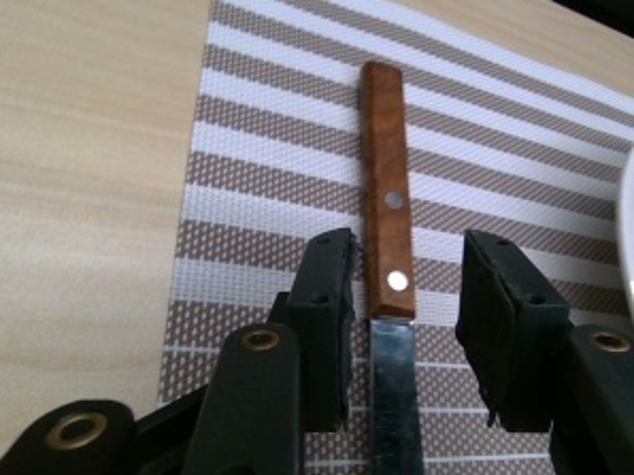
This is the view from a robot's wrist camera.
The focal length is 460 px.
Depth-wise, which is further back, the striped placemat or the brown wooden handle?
striped placemat
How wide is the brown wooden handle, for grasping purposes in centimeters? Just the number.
1.3
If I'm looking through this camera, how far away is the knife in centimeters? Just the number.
9.6
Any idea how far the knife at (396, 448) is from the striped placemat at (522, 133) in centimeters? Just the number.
15.7
